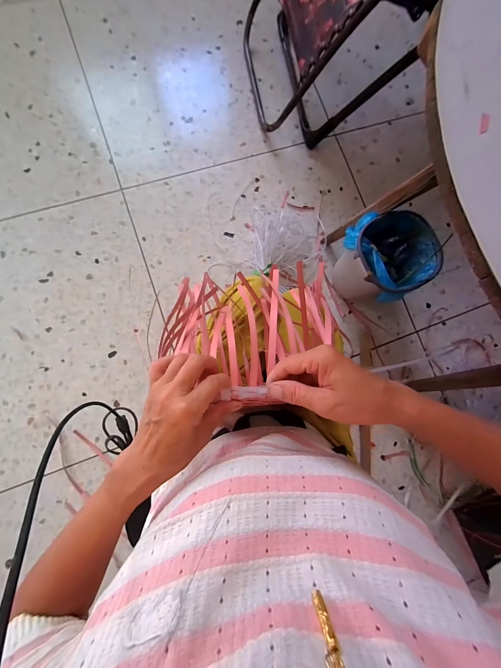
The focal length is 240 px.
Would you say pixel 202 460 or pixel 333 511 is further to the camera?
pixel 202 460

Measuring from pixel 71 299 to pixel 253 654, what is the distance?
0.982 metres

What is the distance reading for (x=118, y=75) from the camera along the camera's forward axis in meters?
0.961

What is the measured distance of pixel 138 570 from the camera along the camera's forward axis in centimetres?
18.9

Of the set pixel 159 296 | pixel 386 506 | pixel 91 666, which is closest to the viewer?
pixel 91 666

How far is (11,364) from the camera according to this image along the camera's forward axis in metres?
0.791

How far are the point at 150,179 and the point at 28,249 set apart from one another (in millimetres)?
498

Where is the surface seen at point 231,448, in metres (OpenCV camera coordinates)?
(-0.025, 0.154, 0.325)

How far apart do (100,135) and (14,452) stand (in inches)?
45.46

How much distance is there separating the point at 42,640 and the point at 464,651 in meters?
0.310

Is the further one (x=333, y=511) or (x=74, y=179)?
(x=74, y=179)

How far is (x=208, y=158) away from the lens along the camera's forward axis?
3.122 feet

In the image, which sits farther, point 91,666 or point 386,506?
point 386,506

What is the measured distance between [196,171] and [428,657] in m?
1.189

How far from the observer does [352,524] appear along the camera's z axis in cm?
19.7

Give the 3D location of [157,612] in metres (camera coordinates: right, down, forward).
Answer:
(-0.061, 0.181, 0.157)

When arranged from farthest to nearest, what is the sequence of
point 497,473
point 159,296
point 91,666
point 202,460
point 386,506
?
point 159,296, point 202,460, point 497,473, point 386,506, point 91,666

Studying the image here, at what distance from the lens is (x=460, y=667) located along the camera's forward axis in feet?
0.466

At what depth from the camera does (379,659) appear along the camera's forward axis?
141mm

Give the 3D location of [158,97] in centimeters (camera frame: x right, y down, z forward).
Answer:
(-36.7, -94.6, 96.7)

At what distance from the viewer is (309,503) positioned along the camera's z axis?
0.208 m

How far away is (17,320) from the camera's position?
31.94 inches

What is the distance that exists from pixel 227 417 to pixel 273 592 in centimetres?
25.0
